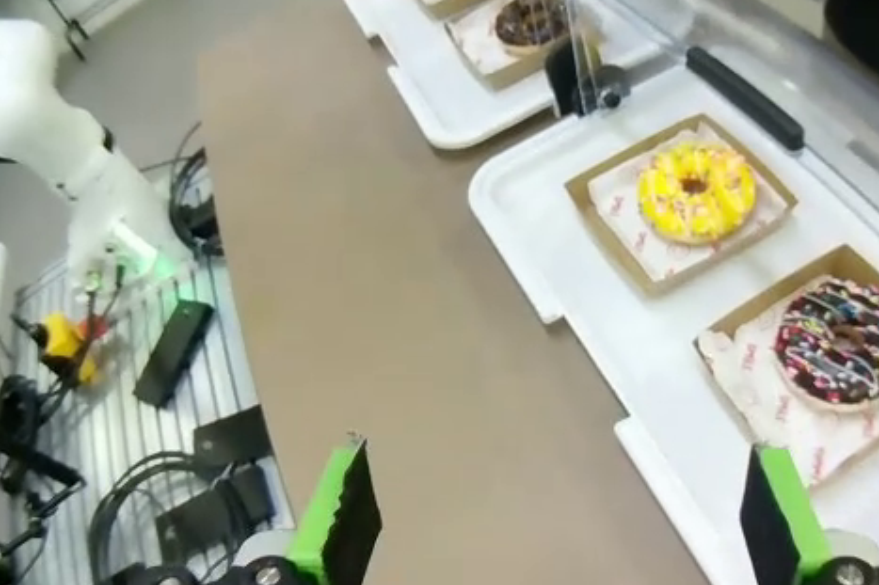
Operator: Width across the yellow sprinkled donut at <697, 189>, please. Give it in centimetres. Roughly is fine. Just the number.
Robot: 9
Operator: Is it the yellow sprinkled donut at <697, 189> or the dark sprinkled donut at <844, 343> that's closer to the camera?
Robot: dark sprinkled donut
Operator: Could you tell me how far apart the yellow sprinkled donut at <697, 189> and the dark sprinkled donut at <844, 343> really are, in centimetres? Roughly is fine. Just the number.
Robot: 18
